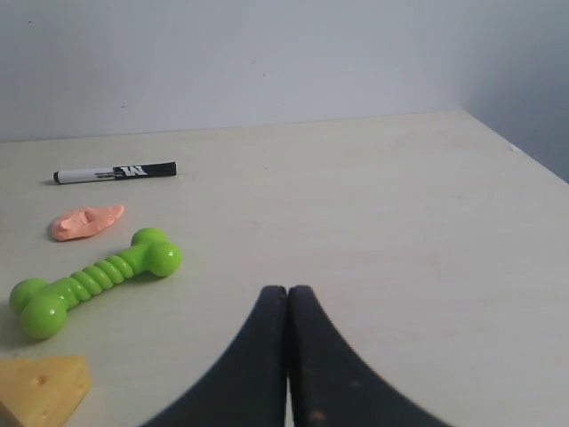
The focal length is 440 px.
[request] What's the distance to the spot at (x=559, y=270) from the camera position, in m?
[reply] 0.401m
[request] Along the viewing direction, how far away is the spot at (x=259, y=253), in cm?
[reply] 42.9cm
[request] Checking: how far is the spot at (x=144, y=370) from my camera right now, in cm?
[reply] 31.8cm
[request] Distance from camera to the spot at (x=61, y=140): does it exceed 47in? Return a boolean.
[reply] false
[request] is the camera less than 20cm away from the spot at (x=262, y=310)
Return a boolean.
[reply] true
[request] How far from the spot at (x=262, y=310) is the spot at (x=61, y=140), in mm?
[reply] 661mm
